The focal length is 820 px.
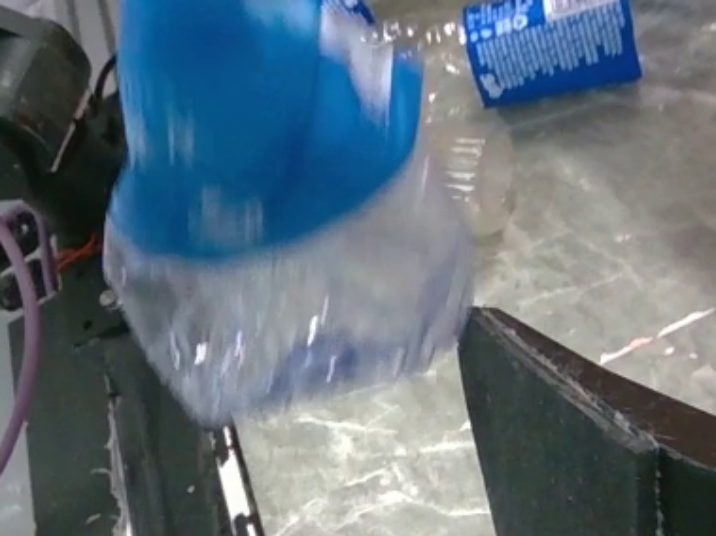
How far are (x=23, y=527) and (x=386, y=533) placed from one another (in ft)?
0.648

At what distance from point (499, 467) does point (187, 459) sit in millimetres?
307

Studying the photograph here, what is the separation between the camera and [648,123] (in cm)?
42.0

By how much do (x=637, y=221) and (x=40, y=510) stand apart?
0.332m

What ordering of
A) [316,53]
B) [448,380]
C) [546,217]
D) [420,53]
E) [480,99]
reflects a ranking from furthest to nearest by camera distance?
[420,53]
[480,99]
[546,217]
[448,380]
[316,53]

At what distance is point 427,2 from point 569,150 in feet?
0.509

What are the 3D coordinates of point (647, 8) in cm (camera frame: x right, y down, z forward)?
(15.3, -13.9, 45.2)

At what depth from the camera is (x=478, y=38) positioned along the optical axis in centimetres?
41.0

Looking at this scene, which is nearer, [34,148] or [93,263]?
[34,148]

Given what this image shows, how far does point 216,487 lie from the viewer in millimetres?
399

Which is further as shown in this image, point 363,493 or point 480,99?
point 480,99

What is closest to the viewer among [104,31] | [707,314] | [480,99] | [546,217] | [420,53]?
[707,314]

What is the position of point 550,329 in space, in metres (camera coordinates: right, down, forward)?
(0.085, 0.027, 0.383)

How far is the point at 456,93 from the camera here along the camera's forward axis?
1.547 feet

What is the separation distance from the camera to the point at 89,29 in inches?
25.57

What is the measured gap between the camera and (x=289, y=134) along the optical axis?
0.341 feet

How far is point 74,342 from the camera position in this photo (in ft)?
1.543

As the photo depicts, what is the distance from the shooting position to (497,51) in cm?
40.8

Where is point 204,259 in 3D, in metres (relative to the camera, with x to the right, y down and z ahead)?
(-0.023, -0.001, 0.118)

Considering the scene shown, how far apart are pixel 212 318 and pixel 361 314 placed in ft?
0.075

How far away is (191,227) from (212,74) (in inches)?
1.04

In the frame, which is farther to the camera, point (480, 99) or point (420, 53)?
point (420, 53)

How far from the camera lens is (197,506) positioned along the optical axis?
1.300ft
